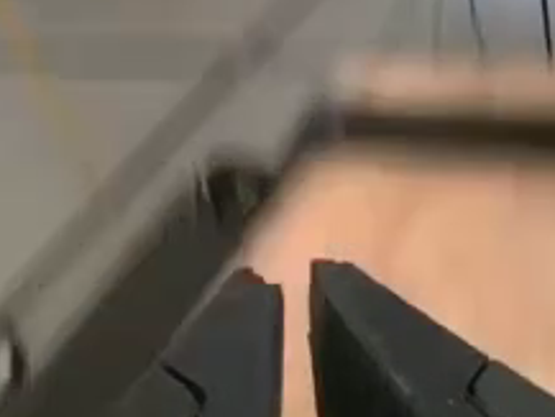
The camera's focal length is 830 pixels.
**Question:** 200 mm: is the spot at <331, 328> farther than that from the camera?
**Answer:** No.

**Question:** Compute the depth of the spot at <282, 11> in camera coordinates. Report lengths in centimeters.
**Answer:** 330.8 cm.

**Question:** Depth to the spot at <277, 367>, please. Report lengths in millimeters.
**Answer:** 84 mm.

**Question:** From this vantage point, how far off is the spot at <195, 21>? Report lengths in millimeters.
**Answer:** 3394 mm.

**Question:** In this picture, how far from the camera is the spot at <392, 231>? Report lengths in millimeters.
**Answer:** 725 mm.

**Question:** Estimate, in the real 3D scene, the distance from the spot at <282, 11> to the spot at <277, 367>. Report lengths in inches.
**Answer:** 130.9 in.

